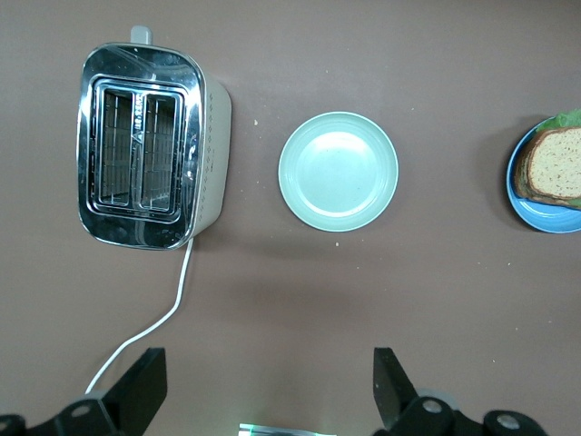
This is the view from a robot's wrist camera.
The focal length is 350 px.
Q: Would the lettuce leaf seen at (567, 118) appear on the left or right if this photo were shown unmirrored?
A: right
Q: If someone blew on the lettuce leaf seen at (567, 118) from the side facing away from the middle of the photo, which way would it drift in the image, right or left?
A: left
